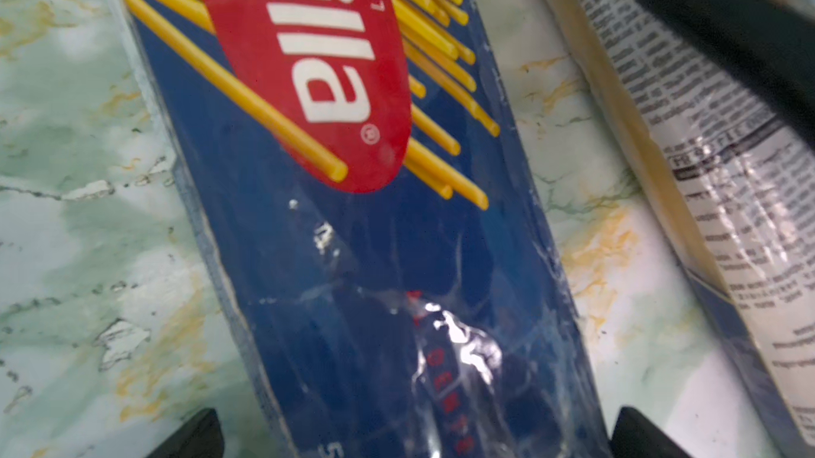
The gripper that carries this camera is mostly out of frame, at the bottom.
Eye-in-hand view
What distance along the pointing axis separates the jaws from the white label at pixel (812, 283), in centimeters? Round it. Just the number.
2

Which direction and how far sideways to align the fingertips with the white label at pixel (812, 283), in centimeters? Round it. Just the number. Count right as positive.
11

